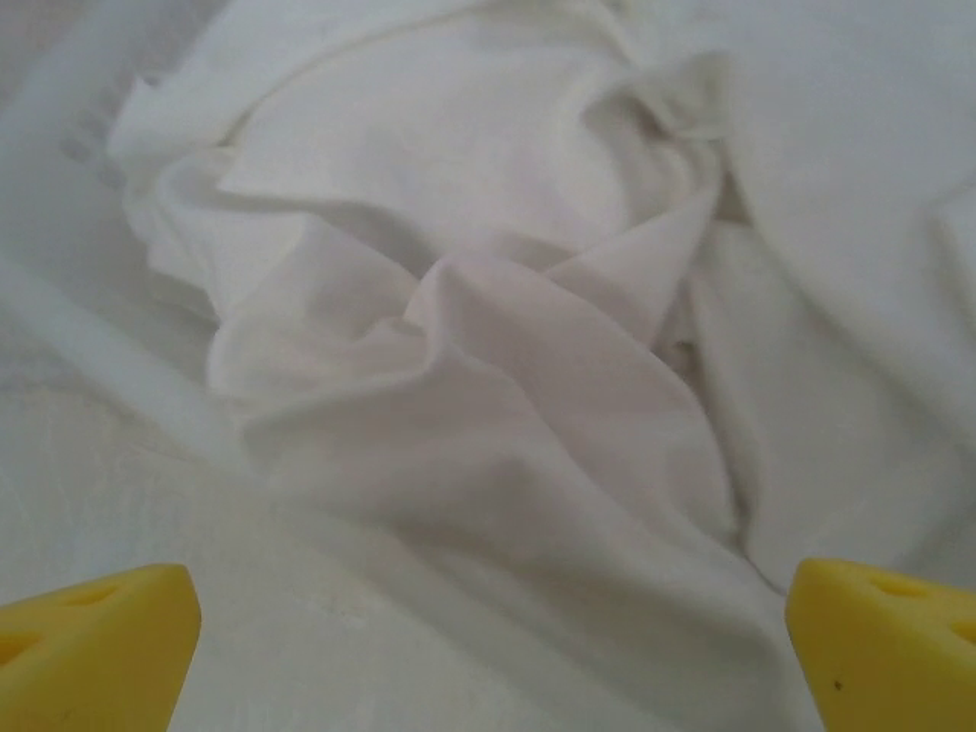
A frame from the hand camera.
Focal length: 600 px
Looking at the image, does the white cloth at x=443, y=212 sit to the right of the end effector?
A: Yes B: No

B

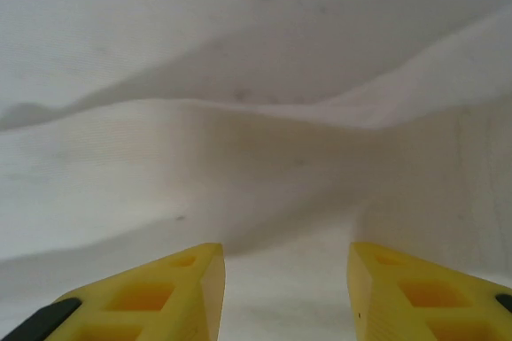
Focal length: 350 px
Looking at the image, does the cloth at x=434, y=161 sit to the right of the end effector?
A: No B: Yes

B

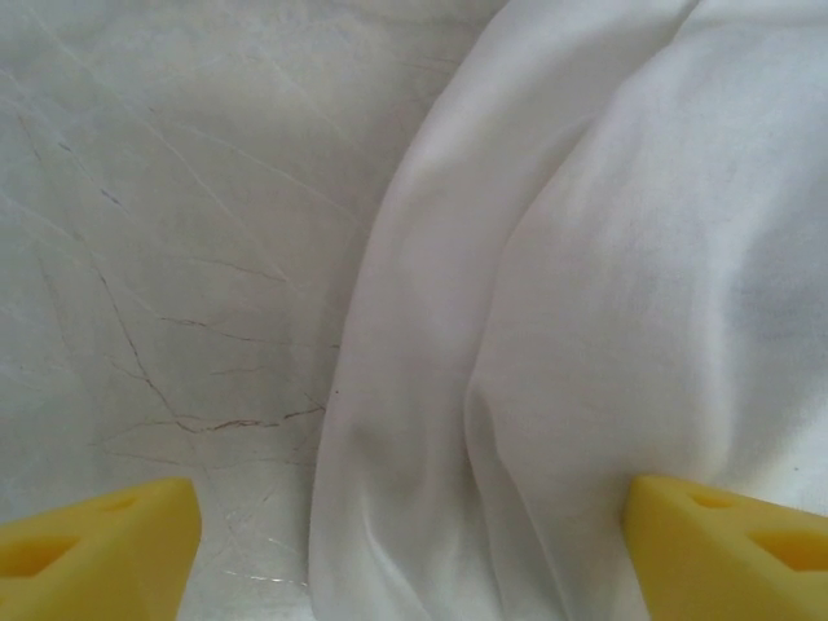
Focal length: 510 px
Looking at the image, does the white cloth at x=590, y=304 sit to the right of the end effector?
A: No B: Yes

B

